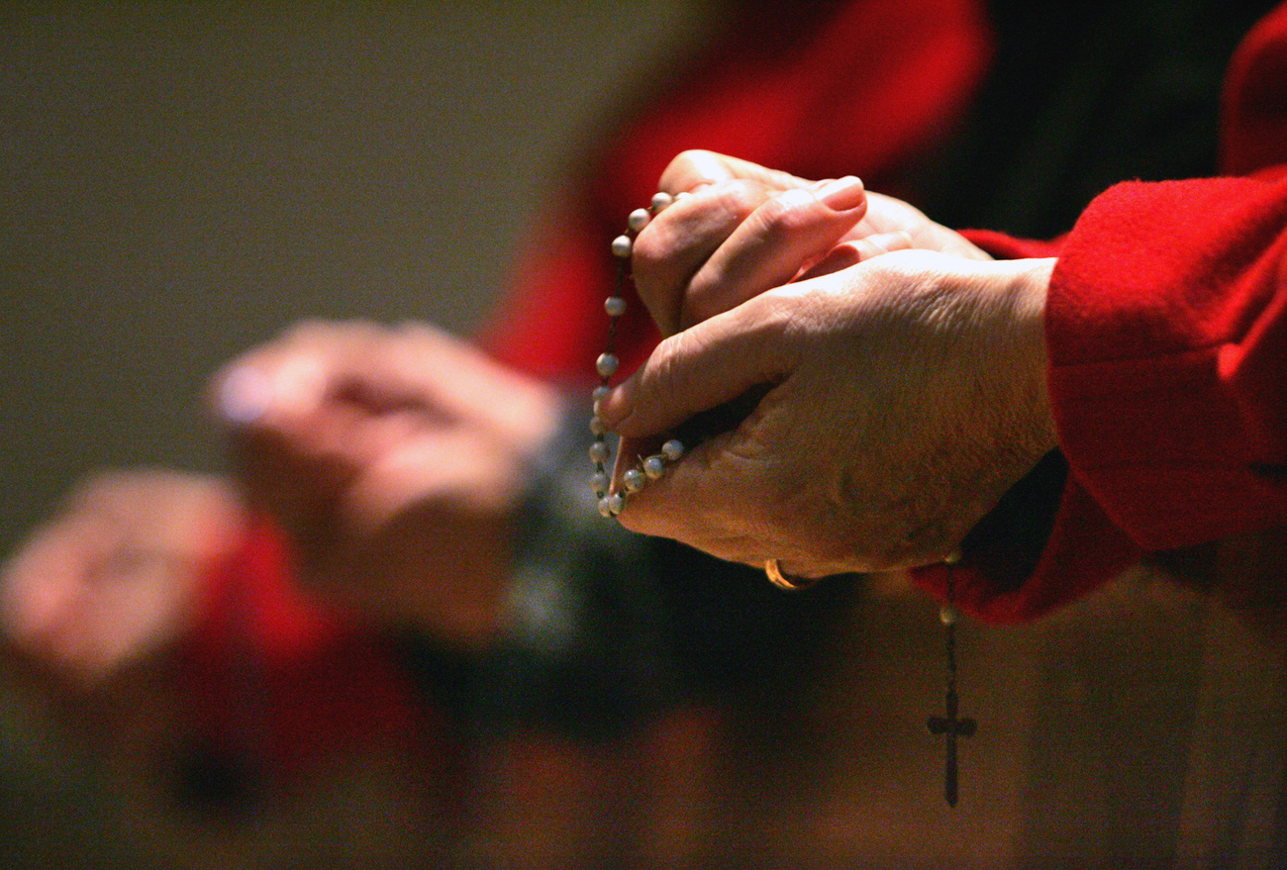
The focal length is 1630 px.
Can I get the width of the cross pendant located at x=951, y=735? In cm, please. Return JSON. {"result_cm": 1.3}
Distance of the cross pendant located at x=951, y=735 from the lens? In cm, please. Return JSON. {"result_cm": 48.9}
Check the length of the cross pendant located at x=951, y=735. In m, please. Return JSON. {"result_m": 0.036}
